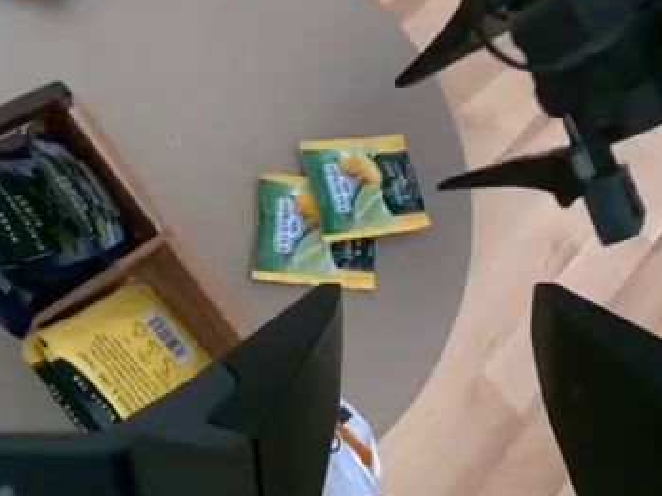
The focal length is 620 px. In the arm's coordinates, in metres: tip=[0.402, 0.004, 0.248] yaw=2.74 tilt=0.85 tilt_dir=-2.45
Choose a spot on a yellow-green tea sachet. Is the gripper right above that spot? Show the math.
Yellow-green tea sachet: pixel (355, 166)
Where the gripper would land: (183, 409)
Gap right in the image: about 0.085 m
Gap up in the image: about 0.147 m
Image right, in the arm's axes = (cos(yaw), sin(yaw)) = (cos(2.74), sin(2.74)) = (-0.920, 0.391)
Image up, in the arm's axes = (-sin(yaw), cos(yaw)) = (-0.391, -0.920)
Move = gap right * image right + gap up * image up = 0.085 * (-0.920, 0.391) + 0.147 * (-0.391, -0.920) = (-0.136, -0.102) m
Goal = tip + move = (0.402, 0.004) + (-0.136, -0.102) = (0.266, -0.098) m
Distance to move = sqrt((-0.136)^2 + (-0.102)^2) = 0.170 m
Lined up (within 0.02 m)? 0.170 >= 0.02, so no
